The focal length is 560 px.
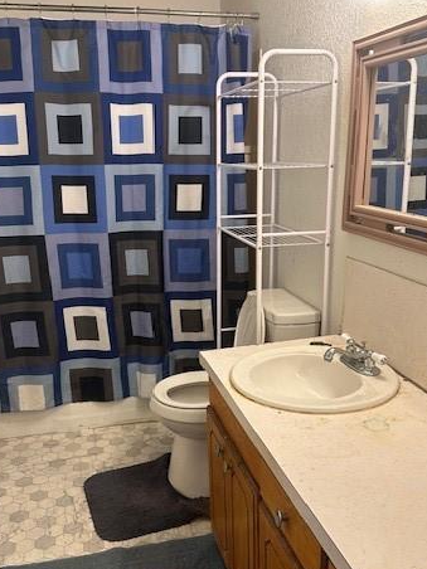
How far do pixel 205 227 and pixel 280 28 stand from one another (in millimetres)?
947

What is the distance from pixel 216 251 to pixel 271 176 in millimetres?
475

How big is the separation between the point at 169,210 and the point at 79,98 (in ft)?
2.15

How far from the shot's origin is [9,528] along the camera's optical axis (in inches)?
85.7

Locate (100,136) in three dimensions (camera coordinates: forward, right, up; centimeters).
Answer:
(259, -53, 69)

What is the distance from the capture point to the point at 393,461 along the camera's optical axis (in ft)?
3.94

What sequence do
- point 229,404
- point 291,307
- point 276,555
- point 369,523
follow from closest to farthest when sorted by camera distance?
1. point 369,523
2. point 276,555
3. point 229,404
4. point 291,307

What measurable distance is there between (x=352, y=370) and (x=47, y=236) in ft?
5.38

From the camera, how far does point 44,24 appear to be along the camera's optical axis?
2441 millimetres

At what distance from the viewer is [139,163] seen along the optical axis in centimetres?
266

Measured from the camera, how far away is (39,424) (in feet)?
9.61

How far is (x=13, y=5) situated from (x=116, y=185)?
2.84ft

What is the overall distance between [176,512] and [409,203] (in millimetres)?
1494

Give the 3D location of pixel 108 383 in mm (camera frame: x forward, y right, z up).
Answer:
(2905, -551, -521)

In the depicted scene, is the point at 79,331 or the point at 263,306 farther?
the point at 79,331

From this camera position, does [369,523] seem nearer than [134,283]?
Yes

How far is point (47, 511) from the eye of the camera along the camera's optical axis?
7.44 ft

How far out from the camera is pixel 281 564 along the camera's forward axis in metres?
1.26

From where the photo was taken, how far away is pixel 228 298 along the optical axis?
9.48 ft

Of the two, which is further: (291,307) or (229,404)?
(291,307)

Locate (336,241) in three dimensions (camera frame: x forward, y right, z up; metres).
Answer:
(2.01, 0.44, 0.16)

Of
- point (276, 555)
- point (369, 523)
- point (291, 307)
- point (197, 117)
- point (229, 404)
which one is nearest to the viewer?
point (369, 523)

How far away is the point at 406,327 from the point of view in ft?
5.25
